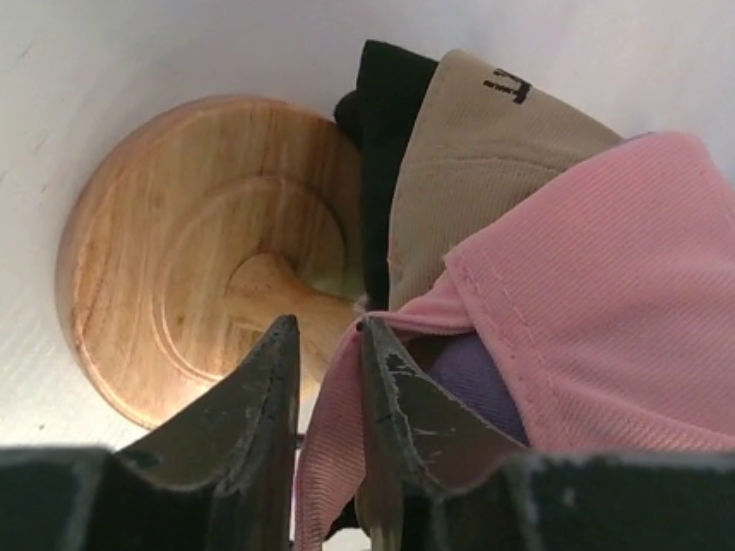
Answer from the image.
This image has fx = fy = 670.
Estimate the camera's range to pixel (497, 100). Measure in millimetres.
186 mm
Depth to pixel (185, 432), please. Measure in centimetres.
8.4 cm
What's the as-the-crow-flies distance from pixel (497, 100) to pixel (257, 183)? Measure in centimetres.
12.6 cm
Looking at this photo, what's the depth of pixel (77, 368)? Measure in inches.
10.7 in
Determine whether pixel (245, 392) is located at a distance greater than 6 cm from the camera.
yep
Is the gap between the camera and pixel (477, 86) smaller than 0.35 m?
yep
